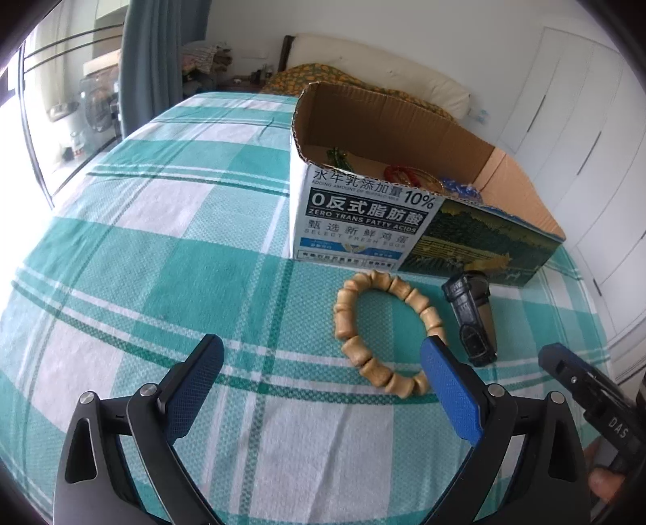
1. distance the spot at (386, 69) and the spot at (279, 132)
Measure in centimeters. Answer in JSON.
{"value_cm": 195.9}
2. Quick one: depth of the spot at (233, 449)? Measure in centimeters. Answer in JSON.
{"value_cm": 9.7}
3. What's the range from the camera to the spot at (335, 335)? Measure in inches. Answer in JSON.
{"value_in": 5.7}
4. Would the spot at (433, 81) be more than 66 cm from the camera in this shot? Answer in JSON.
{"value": true}
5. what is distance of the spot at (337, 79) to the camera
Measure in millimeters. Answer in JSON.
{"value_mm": 1491}
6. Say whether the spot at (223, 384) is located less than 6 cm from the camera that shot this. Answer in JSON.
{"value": false}
